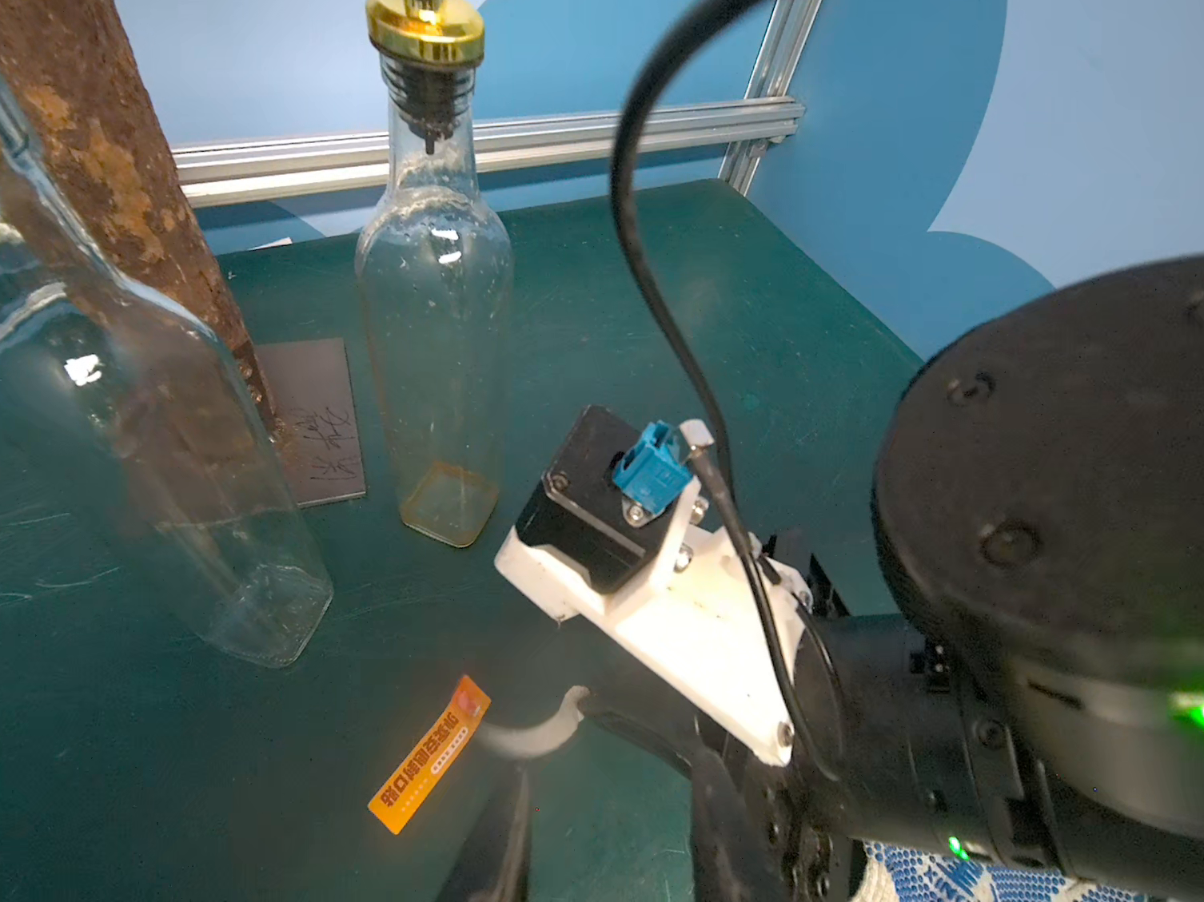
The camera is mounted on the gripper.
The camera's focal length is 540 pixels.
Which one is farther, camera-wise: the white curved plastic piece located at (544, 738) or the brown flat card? brown flat card
